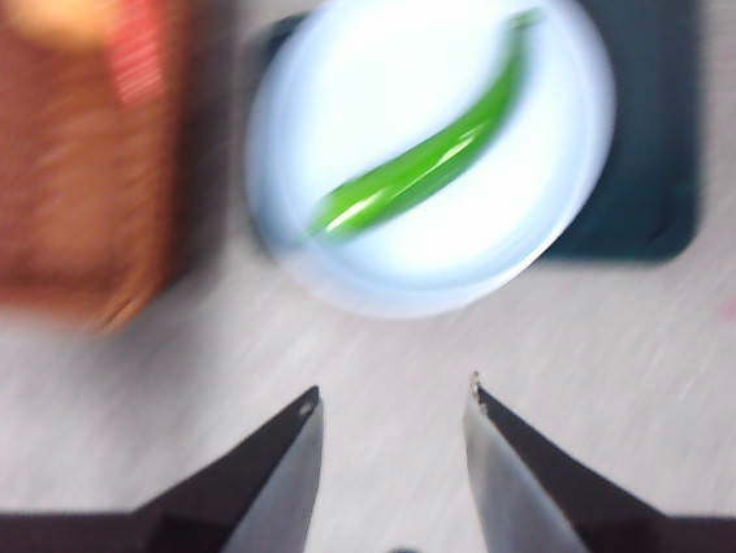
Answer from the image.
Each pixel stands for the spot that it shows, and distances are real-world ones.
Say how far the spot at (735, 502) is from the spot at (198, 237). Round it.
approx 14 in
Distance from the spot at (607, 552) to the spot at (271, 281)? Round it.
Just about 13 in.
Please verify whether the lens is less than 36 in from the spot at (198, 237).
Yes
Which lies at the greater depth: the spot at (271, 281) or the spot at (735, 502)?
The spot at (271, 281) is the farther one.
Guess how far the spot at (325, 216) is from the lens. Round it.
Estimated at 13 in.
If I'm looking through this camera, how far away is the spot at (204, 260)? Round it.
It's roughly 16 in from the lens.
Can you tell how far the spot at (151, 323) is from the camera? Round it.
Depth: 17 in.
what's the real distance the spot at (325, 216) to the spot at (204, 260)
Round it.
5 in or so.
